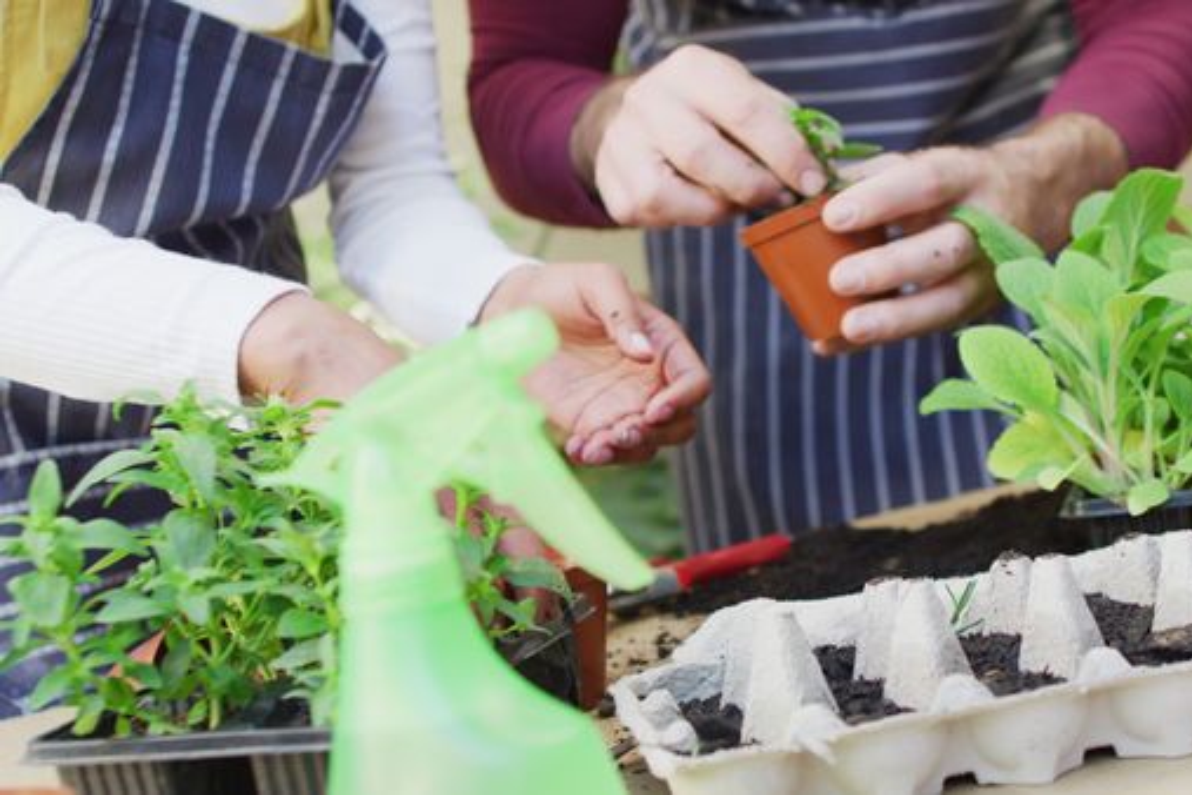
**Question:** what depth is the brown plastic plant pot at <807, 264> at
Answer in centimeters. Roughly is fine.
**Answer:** The depth is 132 centimeters.

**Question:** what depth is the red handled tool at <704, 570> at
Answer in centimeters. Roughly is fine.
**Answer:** The depth is 134 centimeters.

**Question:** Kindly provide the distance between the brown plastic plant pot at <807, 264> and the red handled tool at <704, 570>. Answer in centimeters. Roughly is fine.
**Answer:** I get 16 centimeters.

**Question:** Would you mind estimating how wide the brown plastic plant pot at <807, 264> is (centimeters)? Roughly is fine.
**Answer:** I'd estimate 7 centimeters.

